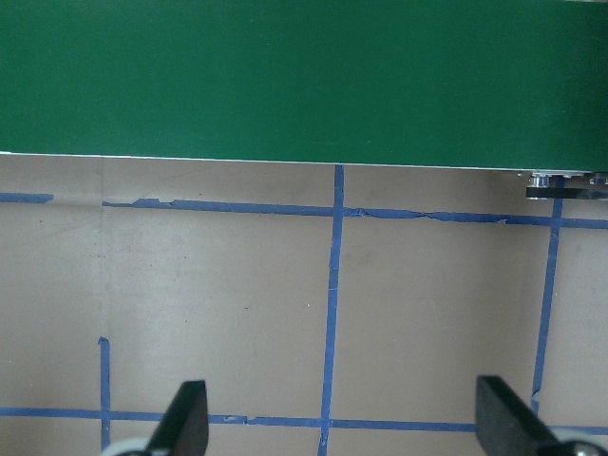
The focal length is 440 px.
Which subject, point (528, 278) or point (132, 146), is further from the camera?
point (528, 278)

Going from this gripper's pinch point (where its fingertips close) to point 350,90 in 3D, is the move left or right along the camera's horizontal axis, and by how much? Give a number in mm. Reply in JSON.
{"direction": "right", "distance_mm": 24}

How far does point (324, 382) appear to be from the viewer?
1.596ft

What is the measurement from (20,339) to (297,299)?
30.5 centimetres

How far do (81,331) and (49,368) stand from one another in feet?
0.184

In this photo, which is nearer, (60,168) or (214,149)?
(214,149)

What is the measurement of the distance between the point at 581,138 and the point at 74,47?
45.1 centimetres

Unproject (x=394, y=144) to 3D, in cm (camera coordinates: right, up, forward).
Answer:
(7.5, 7.1, 38.7)

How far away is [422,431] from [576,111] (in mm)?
367

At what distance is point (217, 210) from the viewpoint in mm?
464

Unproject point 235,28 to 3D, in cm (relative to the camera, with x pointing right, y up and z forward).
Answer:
(-6.4, 16.8, 37.6)

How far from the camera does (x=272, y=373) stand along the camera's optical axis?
1.589 ft

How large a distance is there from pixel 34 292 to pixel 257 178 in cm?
27.0

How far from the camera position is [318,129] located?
38.5 centimetres

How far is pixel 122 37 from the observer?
1.231ft

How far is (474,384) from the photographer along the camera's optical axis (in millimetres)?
489

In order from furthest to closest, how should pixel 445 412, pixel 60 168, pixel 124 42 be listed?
pixel 445 412, pixel 60 168, pixel 124 42

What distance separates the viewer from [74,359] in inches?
18.84

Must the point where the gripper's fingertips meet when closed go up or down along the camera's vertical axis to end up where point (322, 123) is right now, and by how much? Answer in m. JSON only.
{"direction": "up", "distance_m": 0.149}

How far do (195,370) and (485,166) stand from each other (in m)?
0.364

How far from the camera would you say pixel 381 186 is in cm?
46.4

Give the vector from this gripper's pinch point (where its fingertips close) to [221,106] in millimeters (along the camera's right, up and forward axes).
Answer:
(-87, 163, 223)

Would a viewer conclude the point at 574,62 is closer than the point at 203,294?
Yes

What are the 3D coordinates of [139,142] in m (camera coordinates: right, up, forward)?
(-0.149, 0.072, 0.384)

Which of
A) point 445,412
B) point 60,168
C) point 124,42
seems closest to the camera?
point 124,42

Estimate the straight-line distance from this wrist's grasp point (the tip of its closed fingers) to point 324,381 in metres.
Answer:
0.346

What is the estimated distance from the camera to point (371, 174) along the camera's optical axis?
46.2cm
